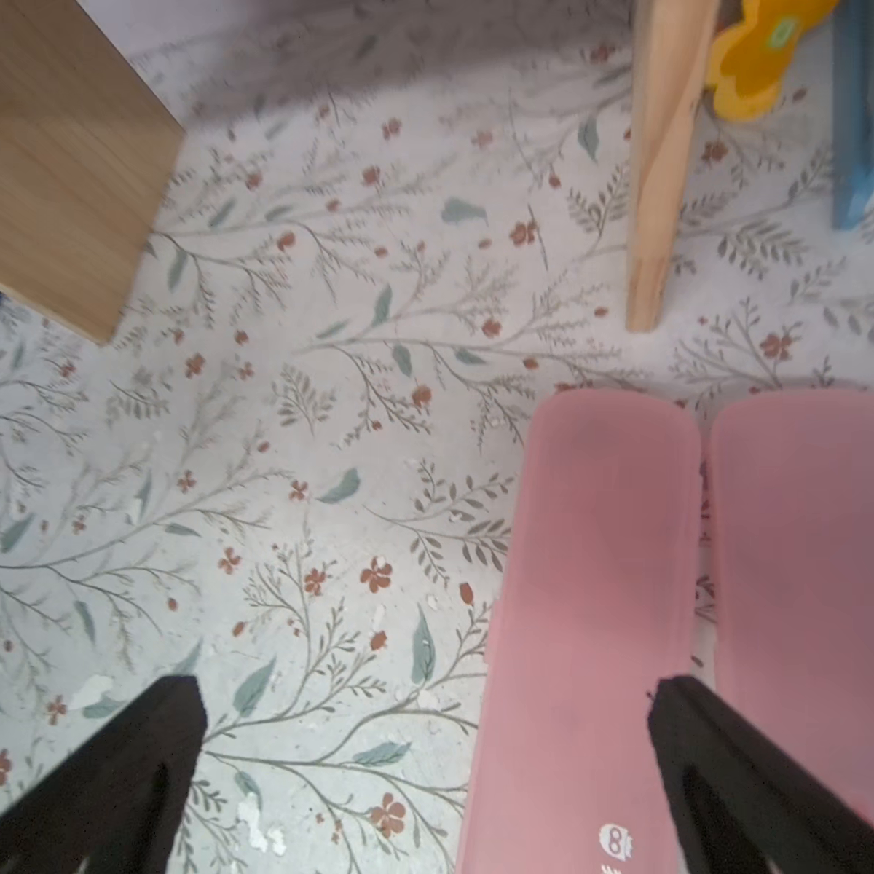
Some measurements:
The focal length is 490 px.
Input: Is the gap between the fingertips and the small yellow flower toy smaller than 67 cm?
Output: Yes.
